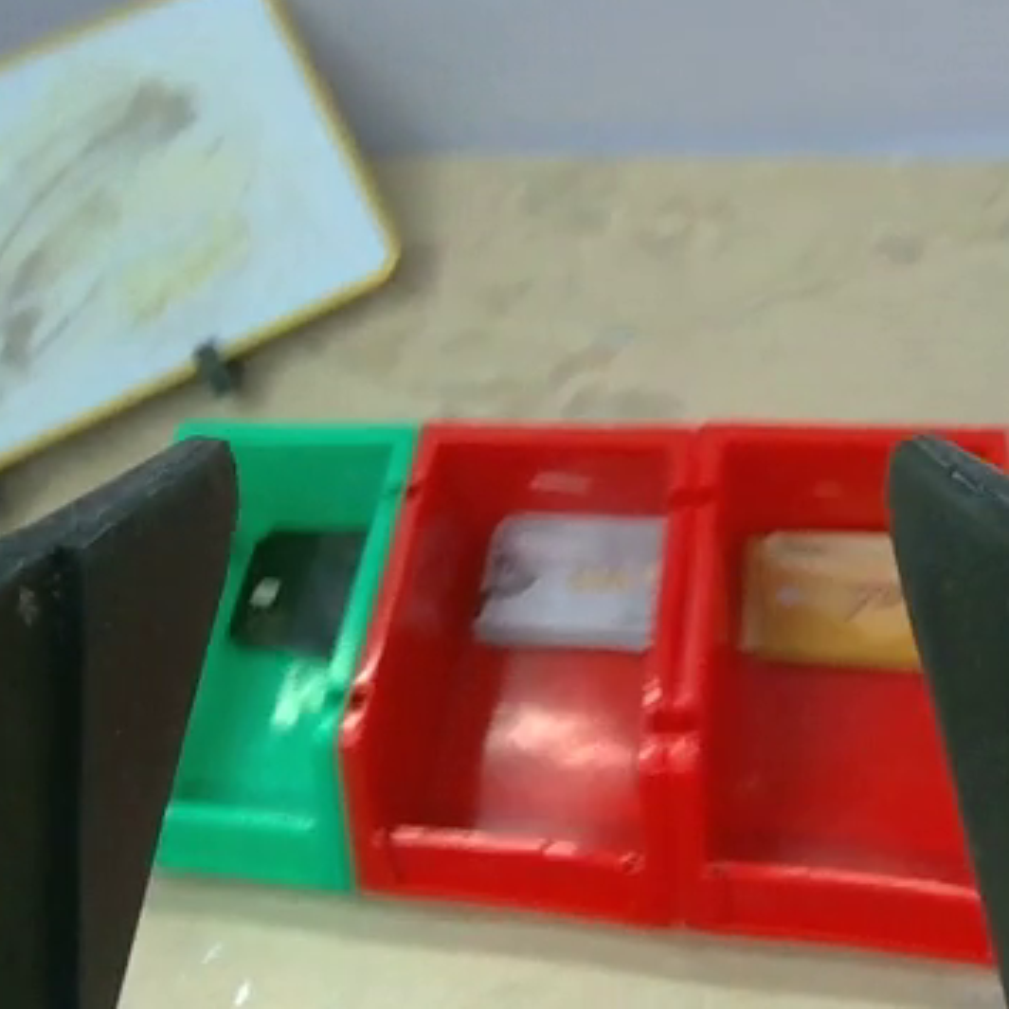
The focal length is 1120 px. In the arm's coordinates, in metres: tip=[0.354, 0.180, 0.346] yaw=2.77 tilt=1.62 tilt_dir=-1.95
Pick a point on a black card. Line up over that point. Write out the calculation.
Black card: pixel (299, 575)
Spot straight below the gripper: (777, 988)
Error right in the picture ≈ -0.202 m
Error up in the picture ≈ 0.179 m
Picture right, in the arm's axes = (cos(yaw), sin(yaw)) = (cos(2.77), sin(2.77)) = (-0.932, 0.363)
Picture up, in the arm's axes = (-sin(yaw), cos(yaw)) = (-0.363, -0.932)
Move = error right × picture right + error up × picture up = -0.202 × (-0.932, 0.363) + 0.179 × (-0.363, -0.932) = (0.123, -0.240) m
Target = tip + move = (0.354, 0.180) + (0.123, -0.240) = (0.477, -0.060) m
Distance to move = √(0.123² + (-0.240)²) = 0.270 m
Lined up to begin with (within 0.02 m)? 0.270 ≥ 0.02, so no
